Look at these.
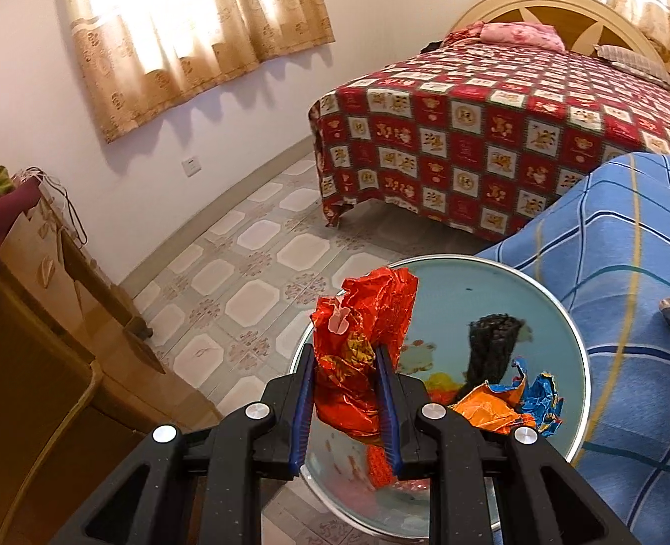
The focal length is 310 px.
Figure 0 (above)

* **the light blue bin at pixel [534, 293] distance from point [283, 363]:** 80.2 cm
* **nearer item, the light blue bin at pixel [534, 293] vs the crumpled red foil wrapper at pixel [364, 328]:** the crumpled red foil wrapper
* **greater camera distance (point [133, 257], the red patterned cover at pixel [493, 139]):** point [133, 257]
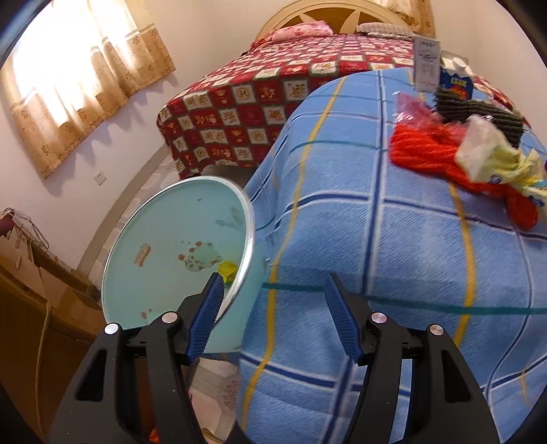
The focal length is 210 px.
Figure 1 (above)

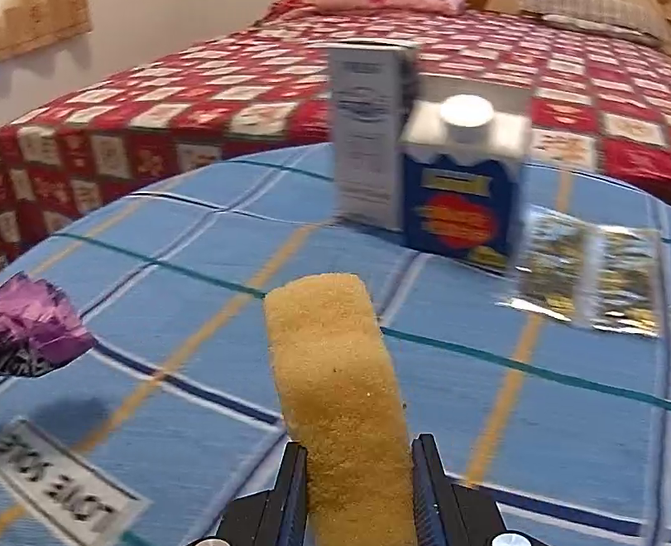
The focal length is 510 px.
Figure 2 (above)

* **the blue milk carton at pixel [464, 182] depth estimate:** 29.6 cm
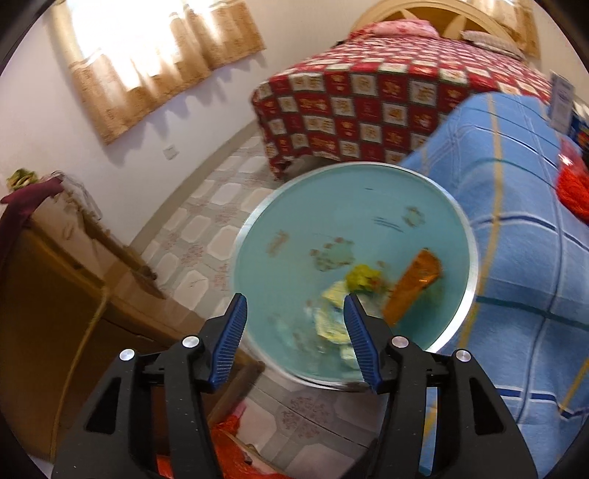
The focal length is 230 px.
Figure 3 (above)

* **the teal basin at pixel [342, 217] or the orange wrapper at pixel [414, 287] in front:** the orange wrapper
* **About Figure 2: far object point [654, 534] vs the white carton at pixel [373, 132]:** the white carton at pixel [373, 132]
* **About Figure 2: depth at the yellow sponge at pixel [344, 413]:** 11.3 cm
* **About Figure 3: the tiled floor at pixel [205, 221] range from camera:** 125.5 cm
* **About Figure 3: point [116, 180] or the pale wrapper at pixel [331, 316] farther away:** point [116, 180]
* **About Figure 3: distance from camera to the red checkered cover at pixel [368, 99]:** 61.9 cm
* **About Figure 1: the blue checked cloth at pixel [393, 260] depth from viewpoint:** 12.3 cm
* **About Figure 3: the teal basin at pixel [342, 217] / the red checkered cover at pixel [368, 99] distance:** 57.9 cm
